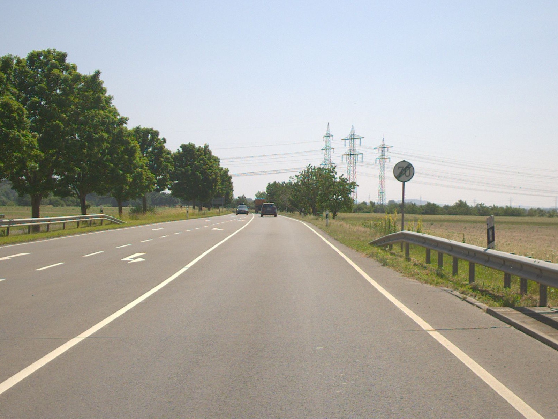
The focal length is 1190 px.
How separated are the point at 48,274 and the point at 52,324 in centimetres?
1011

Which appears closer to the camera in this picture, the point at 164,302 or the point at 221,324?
the point at 221,324

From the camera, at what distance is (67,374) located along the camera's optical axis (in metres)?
10.2

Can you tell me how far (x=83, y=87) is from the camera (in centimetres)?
6234

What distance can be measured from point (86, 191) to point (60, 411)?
72.2m

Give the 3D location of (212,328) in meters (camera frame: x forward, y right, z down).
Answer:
(14.21, -0.78, 1.40)

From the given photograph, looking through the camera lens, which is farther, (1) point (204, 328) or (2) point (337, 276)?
(2) point (337, 276)

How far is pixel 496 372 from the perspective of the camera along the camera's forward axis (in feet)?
33.9

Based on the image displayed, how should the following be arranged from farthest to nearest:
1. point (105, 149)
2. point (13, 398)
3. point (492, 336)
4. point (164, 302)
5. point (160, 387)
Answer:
point (105, 149) > point (164, 302) > point (492, 336) > point (160, 387) > point (13, 398)

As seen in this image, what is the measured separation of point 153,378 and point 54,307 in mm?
7285

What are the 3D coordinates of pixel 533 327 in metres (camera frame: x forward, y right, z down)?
(13.53, 2.89, 1.33)

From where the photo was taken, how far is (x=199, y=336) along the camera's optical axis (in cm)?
1326

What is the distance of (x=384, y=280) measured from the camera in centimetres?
2289

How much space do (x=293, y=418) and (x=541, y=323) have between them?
640cm

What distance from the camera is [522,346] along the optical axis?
1229cm

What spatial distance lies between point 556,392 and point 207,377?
2861mm

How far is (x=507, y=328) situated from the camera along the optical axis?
14.1 m

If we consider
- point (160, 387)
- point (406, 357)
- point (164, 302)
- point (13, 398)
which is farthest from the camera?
point (164, 302)

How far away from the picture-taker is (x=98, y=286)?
21.1 meters

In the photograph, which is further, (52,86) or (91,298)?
(52,86)

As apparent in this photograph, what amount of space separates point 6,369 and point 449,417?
422 cm

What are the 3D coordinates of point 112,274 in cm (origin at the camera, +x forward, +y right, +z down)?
(2410, -335, 130)

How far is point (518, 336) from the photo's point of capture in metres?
13.2
